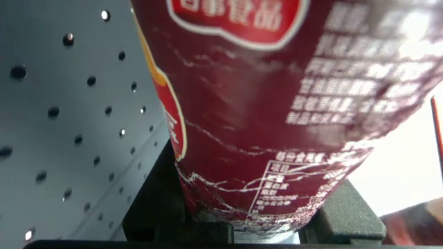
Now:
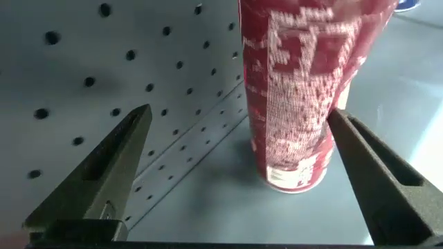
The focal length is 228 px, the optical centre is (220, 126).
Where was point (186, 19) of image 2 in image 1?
[77, 92]
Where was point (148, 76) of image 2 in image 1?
[36, 165]
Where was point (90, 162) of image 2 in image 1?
on the gripper
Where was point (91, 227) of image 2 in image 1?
on the gripper
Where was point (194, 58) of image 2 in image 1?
[95, 127]
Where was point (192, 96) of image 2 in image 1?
[100, 163]
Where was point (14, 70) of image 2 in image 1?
out of view
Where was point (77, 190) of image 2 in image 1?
on the gripper
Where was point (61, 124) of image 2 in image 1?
out of view
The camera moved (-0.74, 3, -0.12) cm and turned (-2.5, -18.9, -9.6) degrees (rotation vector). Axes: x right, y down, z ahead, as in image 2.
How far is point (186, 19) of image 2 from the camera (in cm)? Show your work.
In image 1: (77, 92)
Lens distortion: small
With the camera's turn undone = (77, 92) rotated by (2.5, 18.9, 9.6) degrees = (173, 72)
Shift in y = 72 - 19 = 53 px
Pixels from centre = 72 - 126 = -54 px
Depth = (focal length × move down - pixels from centre × move ahead) / shift = (228 × 3 - (-54) × (-0.12)) / 53 = (684 - 6.48) / 53 = 677.52 / 53 = 12.8 cm
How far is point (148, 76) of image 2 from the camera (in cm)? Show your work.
In image 1: (36, 165)
Lens distortion: small
With the camera's turn undone = (36, 165) rotated by (2.5, 18.9, 9.6) degrees = (135, 129)
Shift in y = 129 - 76 = 53 px
Pixels from centre = 129 - 126 = 3 px
Depth = (focal length × move down - pixels from centre × move ahead) / shift = (228 × 3 - 3 × (-0.12)) / 53 = (684 - (-0.36)) / 53 = 684.36 / 53 = 12.9 cm
